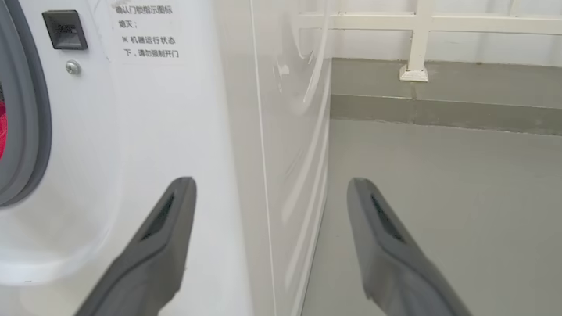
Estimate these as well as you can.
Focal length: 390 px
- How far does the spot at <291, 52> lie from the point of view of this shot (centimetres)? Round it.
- Around 29 cm.
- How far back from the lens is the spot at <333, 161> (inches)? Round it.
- Around 33 in.
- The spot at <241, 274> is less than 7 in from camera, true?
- No.
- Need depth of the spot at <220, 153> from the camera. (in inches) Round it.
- Around 8 in.
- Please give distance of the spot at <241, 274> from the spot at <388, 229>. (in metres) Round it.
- Around 0.19 m.
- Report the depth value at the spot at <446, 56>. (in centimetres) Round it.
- Around 102 cm.
